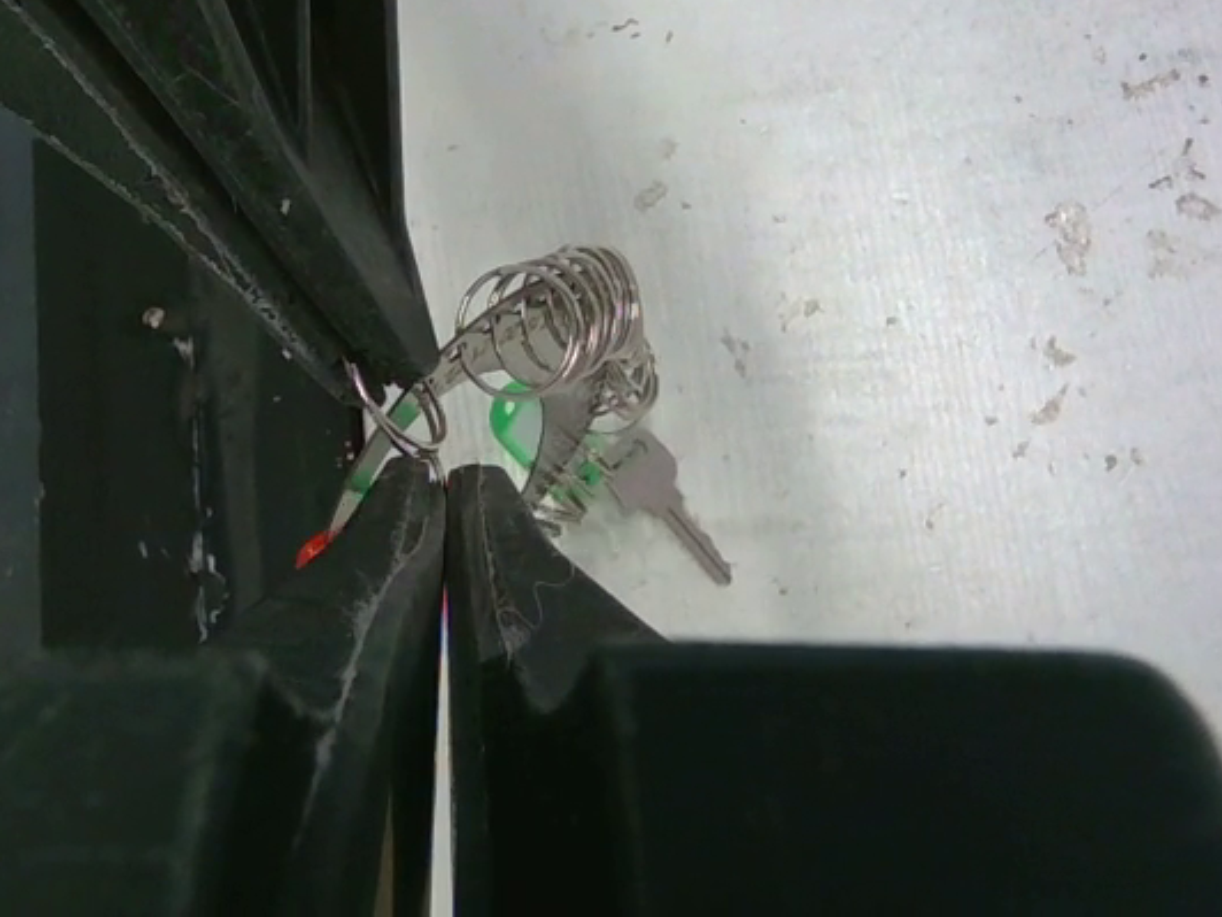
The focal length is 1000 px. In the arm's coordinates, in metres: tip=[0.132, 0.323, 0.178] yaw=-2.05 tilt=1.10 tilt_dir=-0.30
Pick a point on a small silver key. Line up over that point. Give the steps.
Small silver key: at (644, 467)
Spot straight below the gripper: (635, 526)
Error right in the picture ≈ 0.004 m
Error up in the picture ≈ 0.018 m
Picture right, in the arm's axes = (cos(yaw), sin(yaw)) = (cos(-2.05), sin(-2.05)) = (-0.461, -0.887)
Picture up, in the arm's axes = (-sin(yaw), cos(yaw)) = (0.887, -0.461)
Move = error right × picture right + error up × picture up = 0.004 × (-0.461, -0.887) + 0.018 × (0.887, -0.461) = (0.014, -0.012) m
Target = tip + move = (0.132, 0.323) + (0.014, -0.012) = (0.146, 0.311) m
Length of the move = √(0.014² + (-0.012)²) = 0.018 m
Lined up already (within 0.02 m)? 0.018 < 0.02, so yes
